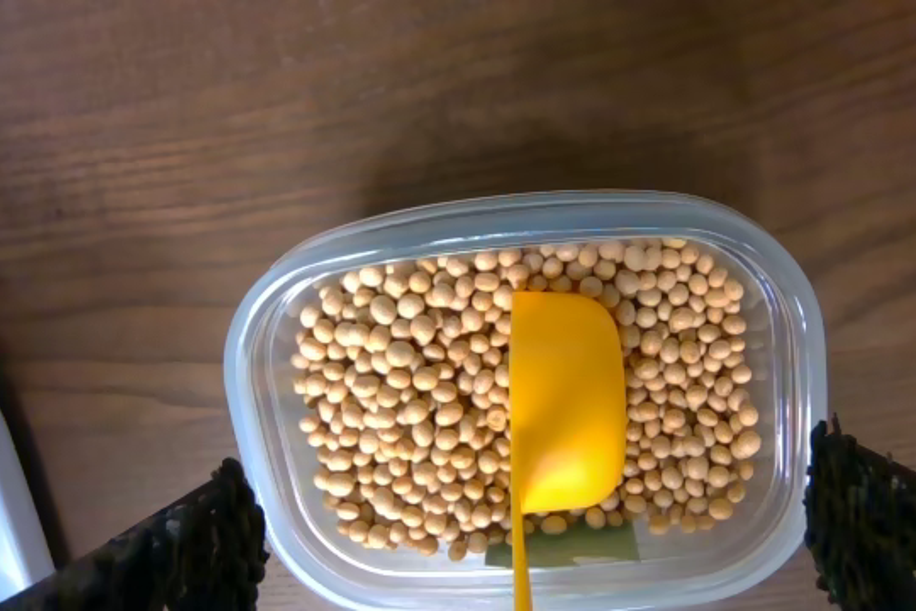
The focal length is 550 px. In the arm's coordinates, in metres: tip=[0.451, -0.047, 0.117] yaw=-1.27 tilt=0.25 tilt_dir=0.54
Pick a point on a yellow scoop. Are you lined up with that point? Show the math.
Yellow scoop: at (565, 365)
Where the gripper would land: (526, 396)
Offset right in the image ≈ 0.011 m
Offset up in the image ≈ 0.007 m
Image right, in the arm's axes = (cos(yaw), sin(yaw)) = (cos(-1.27), sin(-1.27)) = (0.296, -0.955)
Image up, in the arm's axes = (-sin(yaw), cos(yaw)) = (0.955, 0.296)
Move = offset right · image right + offset up · image up = 0.011 · (0.296, -0.955) + 0.007 · (0.955, 0.296) = (0.010, -0.008) m
Target = tip + move = (0.451, -0.047) + (0.010, -0.008) = (0.461, -0.055) m
Length of the move = √(0.010² + (-0.008)²) = 0.013 m
Lined up (within 0.02 m)? 0.013 < 0.02, so yes
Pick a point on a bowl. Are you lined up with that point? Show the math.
Bowl: at (694, 569)
Where the gripper would land: (526, 396)
Offset right in the image ≈ 0.050 m
Offset up in the image ≈ -0.055 m
Image right, in the arm's axes = (cos(yaw), sin(yaw)) = (cos(-1.27), sin(-1.27)) = (0.296, -0.955)
Image up, in the arm's axes = (-sin(yaw), cos(yaw)) = (0.955, 0.296)
Move = offset right · image right + offset up · image up = 0.050 · (0.296, -0.955) + (-0.055) · (0.955, 0.296) = (-0.038, -0.064) m
Target = tip + move = (0.451, -0.047) + (-0.038, -0.064) = (0.413, -0.111) m
Length of the move = √((-0.038)² + (-0.064)²) = 0.074 m
Lined up (within 0.02 m)? 0.074 ≥ 0.02, so no
